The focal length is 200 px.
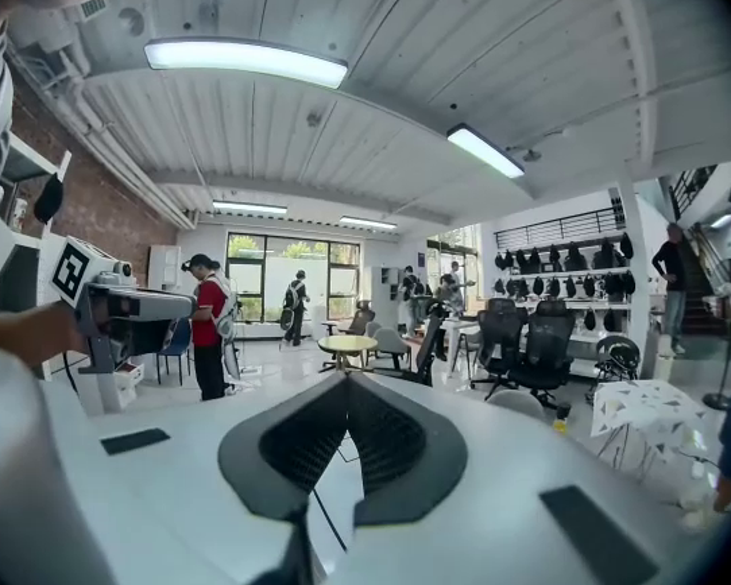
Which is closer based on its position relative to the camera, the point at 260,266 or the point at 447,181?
the point at 447,181

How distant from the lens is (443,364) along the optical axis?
3.322 m

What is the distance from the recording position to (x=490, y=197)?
10.458 feet

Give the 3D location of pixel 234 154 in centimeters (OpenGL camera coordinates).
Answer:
(-164.3, 172.3, -191.7)

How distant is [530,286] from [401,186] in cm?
253.2

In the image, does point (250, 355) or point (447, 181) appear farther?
point (250, 355)

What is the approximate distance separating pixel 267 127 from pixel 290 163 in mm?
722

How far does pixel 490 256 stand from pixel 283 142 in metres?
6.326

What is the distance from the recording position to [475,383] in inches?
98.86

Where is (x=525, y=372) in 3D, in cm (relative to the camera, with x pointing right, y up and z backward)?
(163.6, -84.6, -177.7)

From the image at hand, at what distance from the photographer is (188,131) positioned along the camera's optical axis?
131.7 centimetres

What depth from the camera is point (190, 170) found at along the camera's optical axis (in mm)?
2014

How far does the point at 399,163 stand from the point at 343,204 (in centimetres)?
120.2

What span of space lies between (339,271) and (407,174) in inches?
128.58

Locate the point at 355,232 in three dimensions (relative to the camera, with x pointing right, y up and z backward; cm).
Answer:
(-25.8, 159.7, -526.6)

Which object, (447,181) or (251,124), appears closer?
(251,124)

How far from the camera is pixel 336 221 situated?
4.800m

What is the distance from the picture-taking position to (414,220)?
4547 mm

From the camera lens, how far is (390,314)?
216.89 inches

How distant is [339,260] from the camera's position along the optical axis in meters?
5.408

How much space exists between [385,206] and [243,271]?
11.914 feet

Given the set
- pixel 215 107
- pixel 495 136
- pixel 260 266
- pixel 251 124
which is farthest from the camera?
pixel 260 266

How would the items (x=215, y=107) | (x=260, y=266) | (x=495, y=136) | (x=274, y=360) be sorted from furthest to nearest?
(x=260, y=266), (x=274, y=360), (x=495, y=136), (x=215, y=107)
